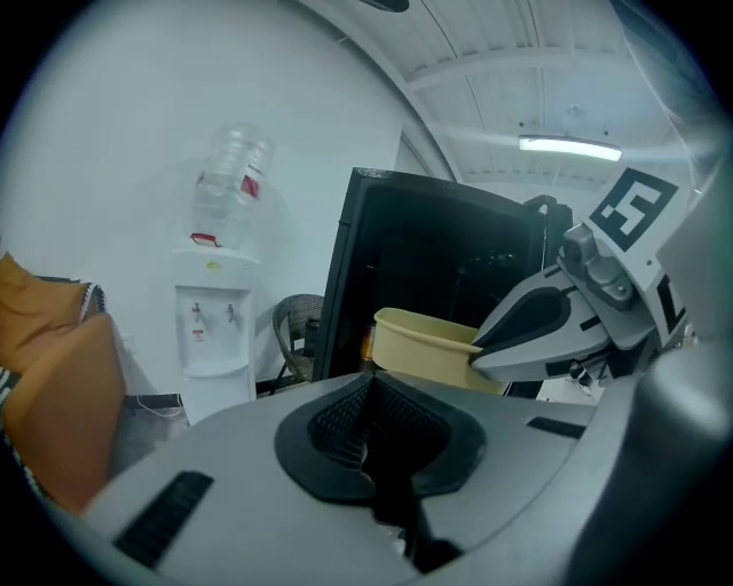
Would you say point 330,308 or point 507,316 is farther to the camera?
point 330,308

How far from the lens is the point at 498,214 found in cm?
24.6

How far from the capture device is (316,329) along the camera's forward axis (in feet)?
2.856

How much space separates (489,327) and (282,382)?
48.66 inches

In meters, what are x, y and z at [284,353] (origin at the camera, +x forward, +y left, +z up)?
(0.672, 0.361, -0.269)

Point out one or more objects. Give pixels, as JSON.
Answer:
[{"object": "water dispenser", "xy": [219, 332]}]

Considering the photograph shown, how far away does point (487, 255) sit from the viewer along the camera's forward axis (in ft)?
1.058

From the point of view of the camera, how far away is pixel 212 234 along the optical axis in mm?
435

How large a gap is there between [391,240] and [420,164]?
2402 mm

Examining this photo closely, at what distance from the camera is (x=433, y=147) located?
1.806m

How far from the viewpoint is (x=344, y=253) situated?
28.6 cm

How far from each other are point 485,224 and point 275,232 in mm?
896

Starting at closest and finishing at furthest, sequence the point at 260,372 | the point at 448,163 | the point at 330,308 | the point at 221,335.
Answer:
the point at 330,308 → the point at 221,335 → the point at 260,372 → the point at 448,163

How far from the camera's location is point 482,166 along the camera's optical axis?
2.036m

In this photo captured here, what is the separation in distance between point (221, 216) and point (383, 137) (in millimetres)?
1449

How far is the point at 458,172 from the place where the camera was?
2163 millimetres

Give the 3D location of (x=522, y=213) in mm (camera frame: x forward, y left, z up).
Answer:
(232, -274, 137)

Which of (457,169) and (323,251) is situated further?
(457,169)
